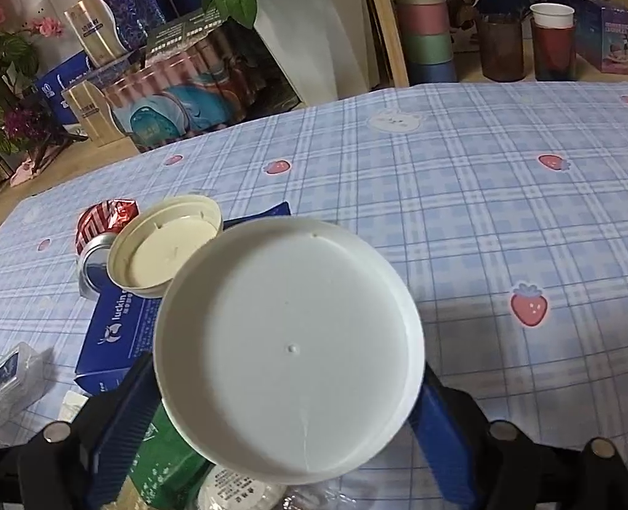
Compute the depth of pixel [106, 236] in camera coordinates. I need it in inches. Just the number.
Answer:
10.8
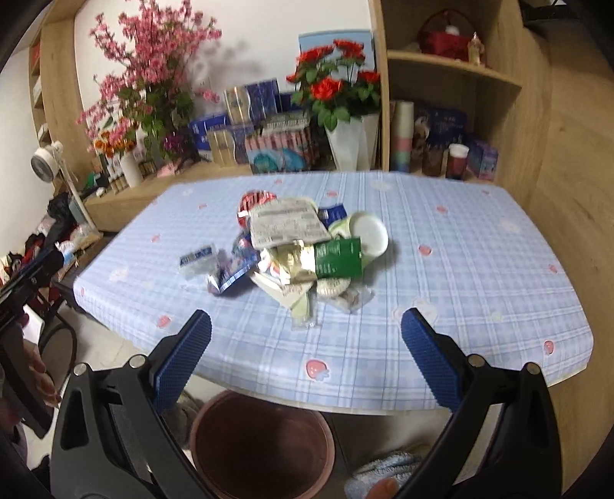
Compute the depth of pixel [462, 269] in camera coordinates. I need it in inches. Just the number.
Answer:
13.3
